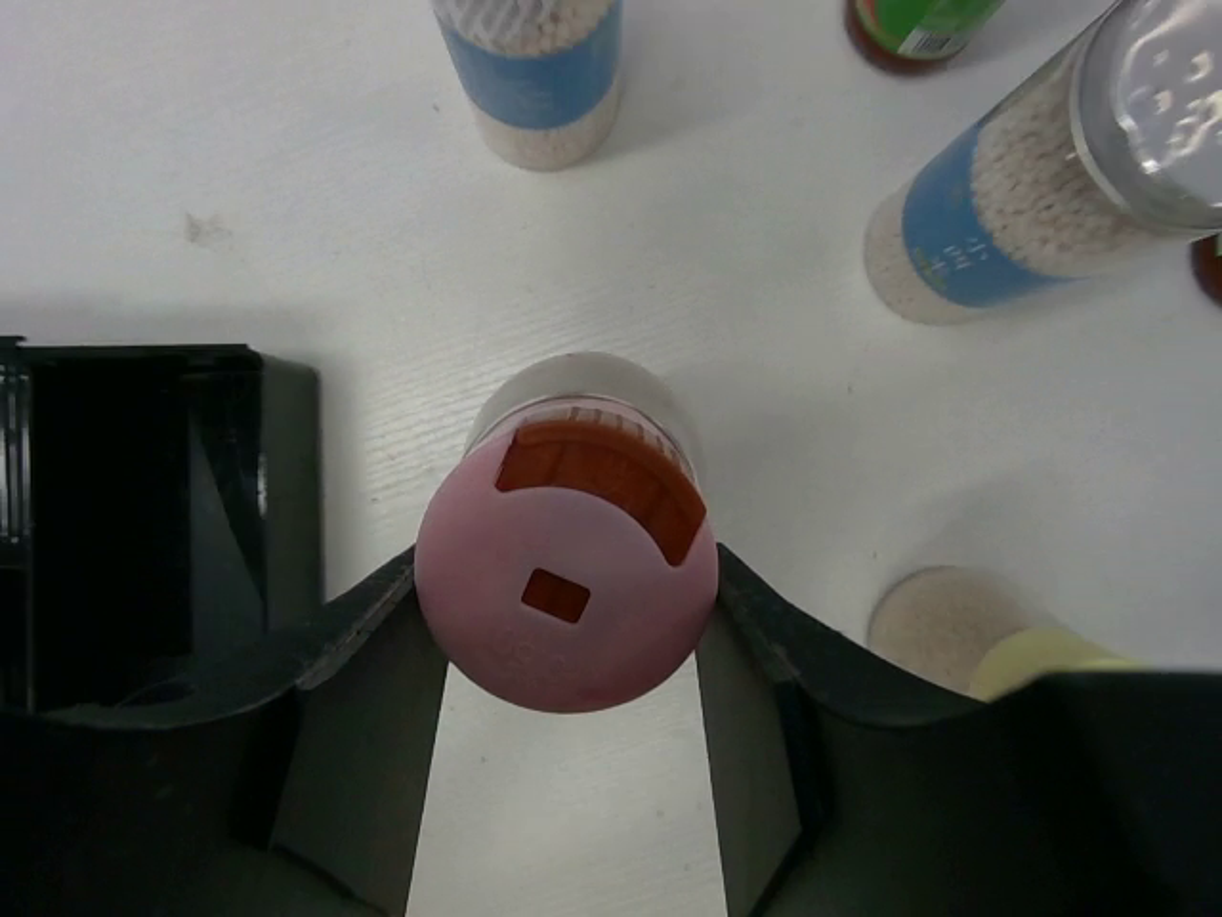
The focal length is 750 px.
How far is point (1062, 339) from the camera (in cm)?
30.4
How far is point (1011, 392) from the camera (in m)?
0.305
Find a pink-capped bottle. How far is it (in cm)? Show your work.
Location: (566, 549)
Opposite edges: (416, 564), (705, 509)
Size in pixels = sqrt((705 - 416)**2 + (564 - 509)**2) = 294 px
Real size ~ 4.5 cm
Distance = focal length * real size / size in pixels = 750 * 4.5 / 294 = 11.5 cm
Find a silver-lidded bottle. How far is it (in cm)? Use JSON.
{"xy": [1093, 167], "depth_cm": 16.8}
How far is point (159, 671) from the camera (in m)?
0.306
